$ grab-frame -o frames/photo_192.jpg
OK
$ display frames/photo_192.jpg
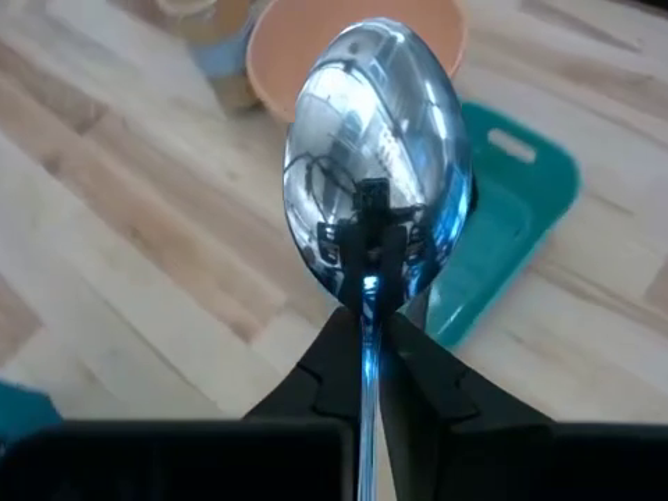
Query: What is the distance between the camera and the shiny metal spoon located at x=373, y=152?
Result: Maybe 8.8 cm.
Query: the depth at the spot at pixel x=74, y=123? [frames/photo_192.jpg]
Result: About 42.4 cm from the camera.
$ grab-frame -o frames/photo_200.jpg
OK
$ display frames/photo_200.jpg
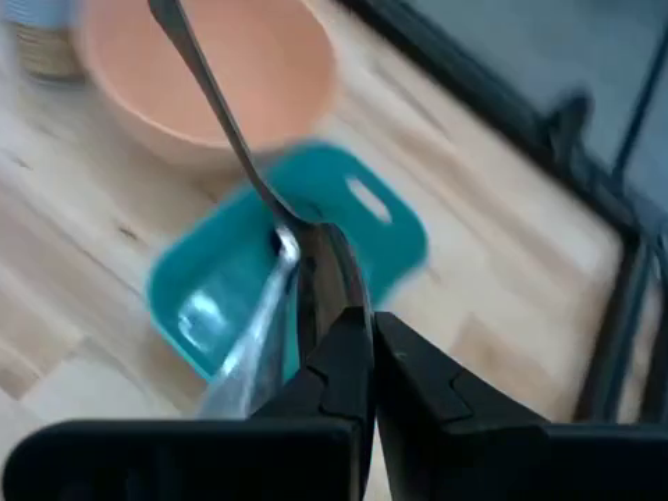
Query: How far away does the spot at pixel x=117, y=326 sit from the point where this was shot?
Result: It's roughly 25.4 cm from the lens.
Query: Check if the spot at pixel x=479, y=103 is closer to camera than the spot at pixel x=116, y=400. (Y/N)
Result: N.
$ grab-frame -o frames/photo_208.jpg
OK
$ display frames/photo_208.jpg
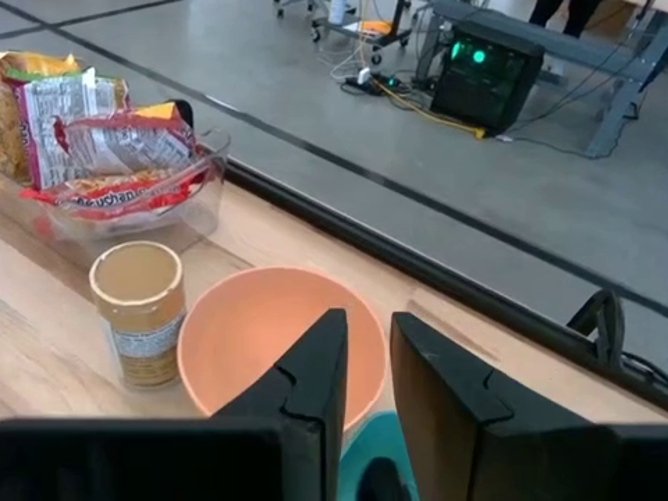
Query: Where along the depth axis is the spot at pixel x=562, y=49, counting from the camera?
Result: The camera is 252.5 cm from the spot at pixel x=562, y=49.
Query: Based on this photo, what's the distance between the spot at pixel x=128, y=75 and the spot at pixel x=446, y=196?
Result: Roughly 195.3 cm in a straight line.
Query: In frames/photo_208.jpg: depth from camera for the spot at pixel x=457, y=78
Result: 273.2 cm.
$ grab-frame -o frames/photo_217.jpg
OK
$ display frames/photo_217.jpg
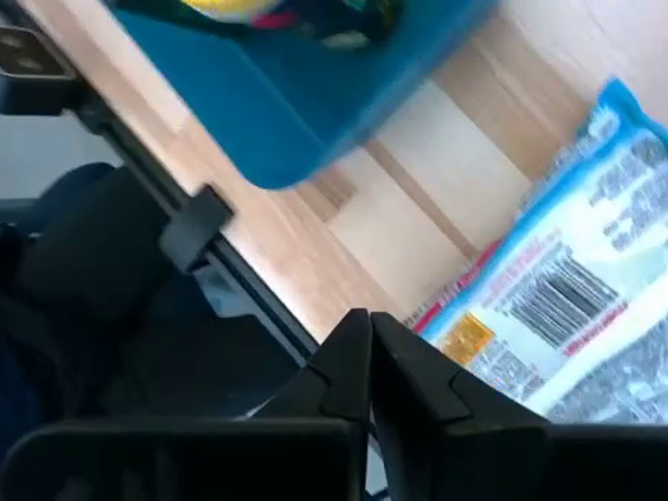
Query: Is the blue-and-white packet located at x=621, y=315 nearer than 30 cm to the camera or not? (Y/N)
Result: Y.
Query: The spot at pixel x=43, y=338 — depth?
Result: The spot at pixel x=43, y=338 sits about 60.9 cm away.
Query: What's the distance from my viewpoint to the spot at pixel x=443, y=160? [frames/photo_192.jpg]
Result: It's about 9.1 cm away.
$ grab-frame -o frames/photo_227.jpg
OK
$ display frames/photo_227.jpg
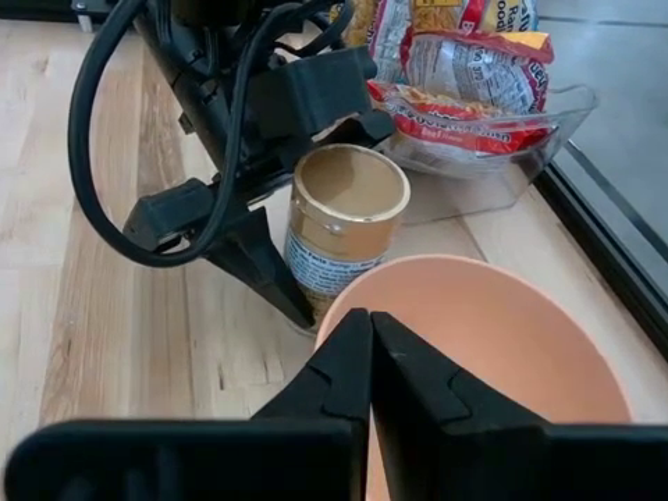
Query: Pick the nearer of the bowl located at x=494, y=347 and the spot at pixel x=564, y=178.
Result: The bowl located at x=494, y=347 is closer.
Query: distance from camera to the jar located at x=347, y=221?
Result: Its depth is about 21.0 cm.
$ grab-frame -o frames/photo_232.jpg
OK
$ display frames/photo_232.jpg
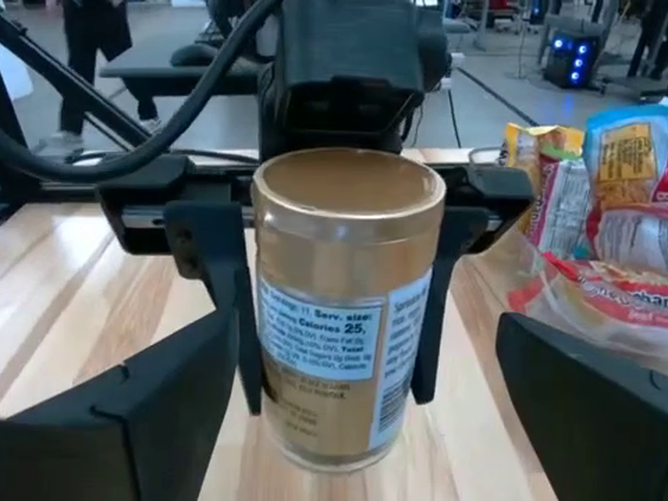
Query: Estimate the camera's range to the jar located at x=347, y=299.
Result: That's 13.0 cm.
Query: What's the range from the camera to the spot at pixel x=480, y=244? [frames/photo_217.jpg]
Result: About 21.1 cm from the camera.
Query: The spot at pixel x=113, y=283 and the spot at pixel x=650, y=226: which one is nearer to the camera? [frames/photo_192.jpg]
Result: The nearer one is the spot at pixel x=650, y=226.
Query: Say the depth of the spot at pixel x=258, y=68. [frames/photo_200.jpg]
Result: The depth is 32.8 cm.
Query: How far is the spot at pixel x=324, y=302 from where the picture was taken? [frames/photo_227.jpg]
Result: It's about 25.6 cm away.
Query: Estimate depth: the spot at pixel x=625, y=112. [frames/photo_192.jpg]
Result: Its depth is about 33.4 cm.
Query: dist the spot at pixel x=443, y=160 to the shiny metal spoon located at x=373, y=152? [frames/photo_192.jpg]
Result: Close to 1.4 cm.
